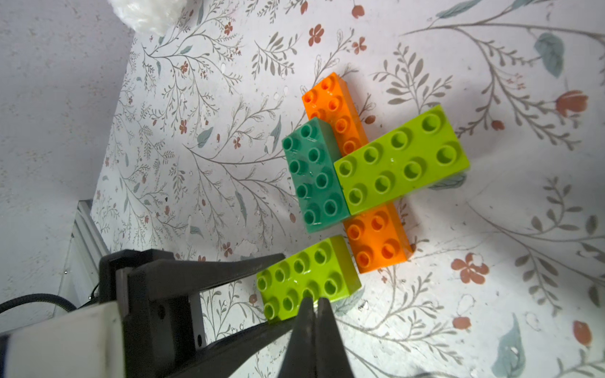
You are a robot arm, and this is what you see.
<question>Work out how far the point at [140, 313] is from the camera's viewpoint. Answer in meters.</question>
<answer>0.138 meters</answer>
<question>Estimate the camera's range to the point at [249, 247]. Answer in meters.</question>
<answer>0.242 meters</answer>
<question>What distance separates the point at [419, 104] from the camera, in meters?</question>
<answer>0.153 meters</answer>
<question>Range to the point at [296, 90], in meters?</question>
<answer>0.214 meters</answer>
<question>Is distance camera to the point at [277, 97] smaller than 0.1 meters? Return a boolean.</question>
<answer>false</answer>
